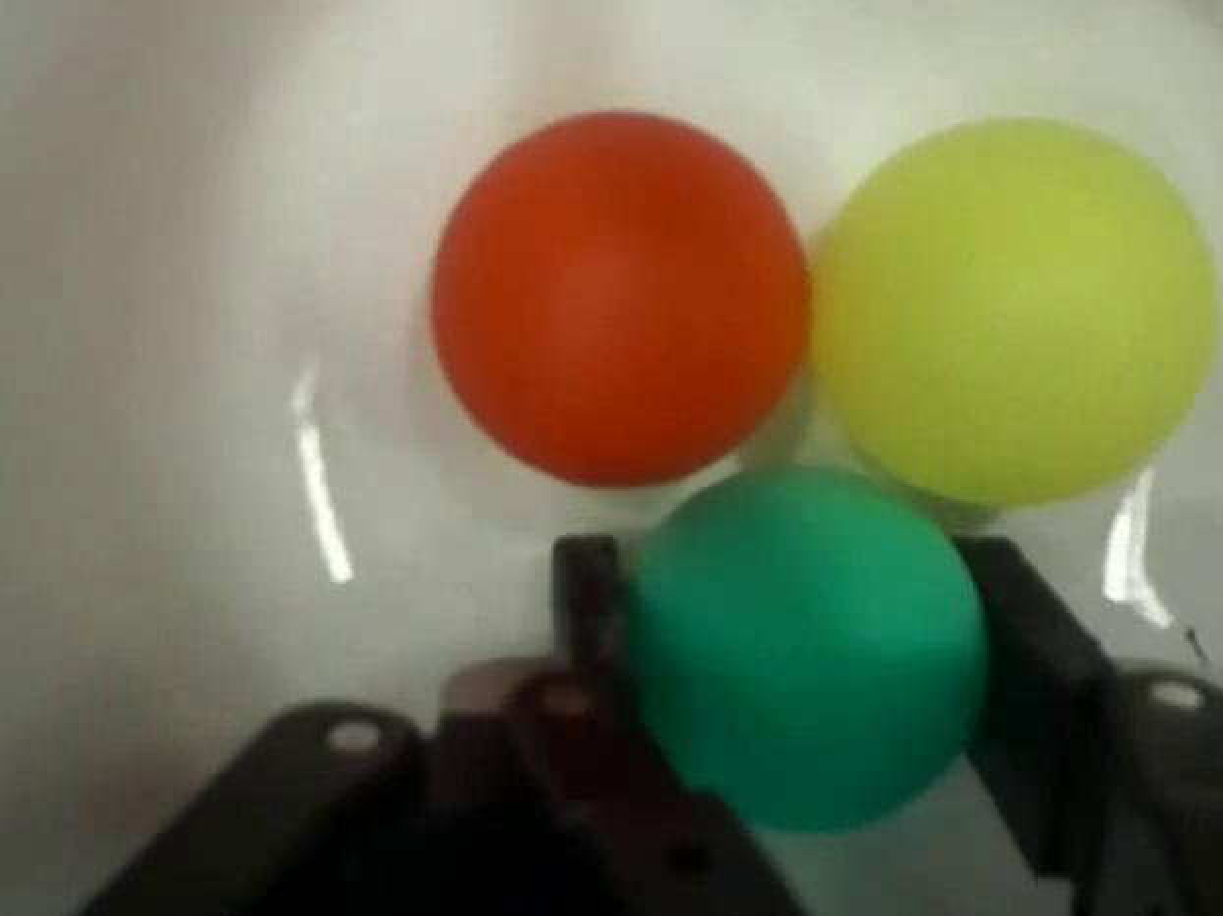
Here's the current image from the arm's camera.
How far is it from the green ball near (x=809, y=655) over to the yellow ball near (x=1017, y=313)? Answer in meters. 0.039 m
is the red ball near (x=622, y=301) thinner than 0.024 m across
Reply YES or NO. NO
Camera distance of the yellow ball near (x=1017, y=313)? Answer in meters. 0.138 m
